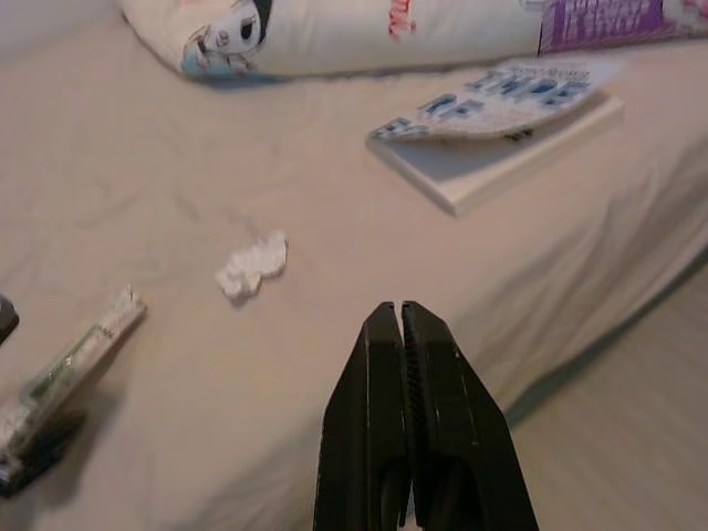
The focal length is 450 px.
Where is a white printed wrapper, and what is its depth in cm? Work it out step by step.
Location: (517, 96)
Endpoints: (373, 136), (621, 65)
Apparent span = √((621 - 373)² + (136 - 65)²) = 258 px
Actual span ≈ 22.5 cm
Distance from the camera = focal length · actual span / apparent span = 450 · 22.5 / 258 = 39.2 cm
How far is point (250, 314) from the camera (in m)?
0.343
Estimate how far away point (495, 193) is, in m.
0.375
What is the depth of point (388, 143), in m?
0.435
